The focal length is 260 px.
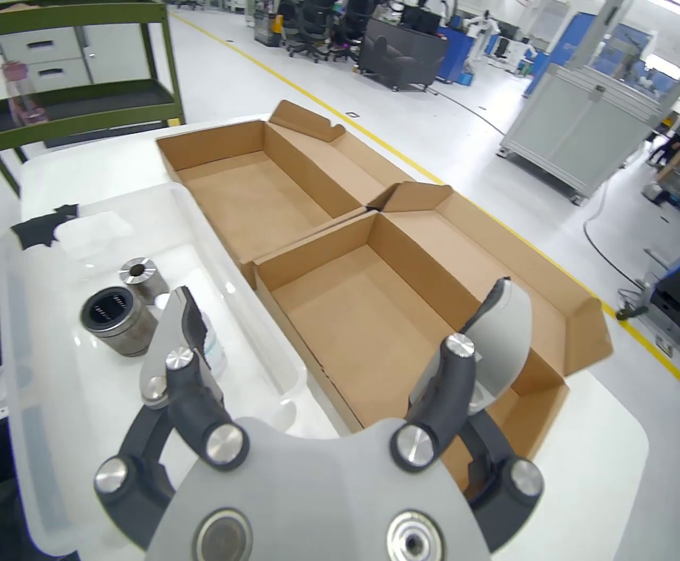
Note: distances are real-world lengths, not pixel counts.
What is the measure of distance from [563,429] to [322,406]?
0.327 meters

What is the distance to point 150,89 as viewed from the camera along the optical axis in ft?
3.451

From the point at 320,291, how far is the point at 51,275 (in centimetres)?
33.4

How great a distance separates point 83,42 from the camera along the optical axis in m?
1.134

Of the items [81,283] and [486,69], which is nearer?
[81,283]

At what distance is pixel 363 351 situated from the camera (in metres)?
0.324

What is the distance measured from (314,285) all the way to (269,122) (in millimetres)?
375

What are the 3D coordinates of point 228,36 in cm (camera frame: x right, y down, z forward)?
(-138.0, -325.7, 332.5)

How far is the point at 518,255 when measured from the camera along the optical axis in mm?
455

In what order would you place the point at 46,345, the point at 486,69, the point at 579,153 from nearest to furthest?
the point at 46,345, the point at 579,153, the point at 486,69

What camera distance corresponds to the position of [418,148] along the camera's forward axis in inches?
82.75

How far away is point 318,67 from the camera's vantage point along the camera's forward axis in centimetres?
305.4

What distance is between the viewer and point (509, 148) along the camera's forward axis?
211.8cm

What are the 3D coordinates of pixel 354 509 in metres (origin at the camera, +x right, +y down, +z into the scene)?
(0.005, 0.047, 0.048)

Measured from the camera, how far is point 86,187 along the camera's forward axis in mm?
426

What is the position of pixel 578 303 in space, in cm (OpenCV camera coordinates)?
(42.7, 5.5, 40.3)

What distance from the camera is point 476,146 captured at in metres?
2.366

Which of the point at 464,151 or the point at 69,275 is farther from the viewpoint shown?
the point at 464,151

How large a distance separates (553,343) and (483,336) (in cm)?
34.7

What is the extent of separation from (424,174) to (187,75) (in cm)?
231.7

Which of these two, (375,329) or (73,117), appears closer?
(375,329)

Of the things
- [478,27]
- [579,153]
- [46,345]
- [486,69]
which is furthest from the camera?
[486,69]

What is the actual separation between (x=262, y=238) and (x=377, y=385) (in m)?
0.274
